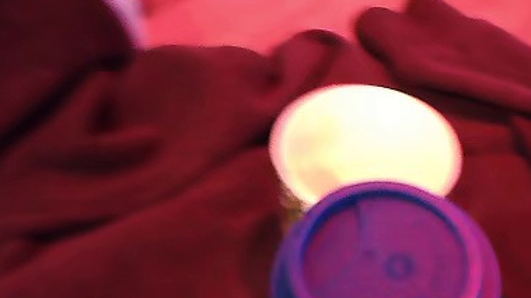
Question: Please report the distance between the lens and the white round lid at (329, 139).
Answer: I'd estimate 32.4 cm.

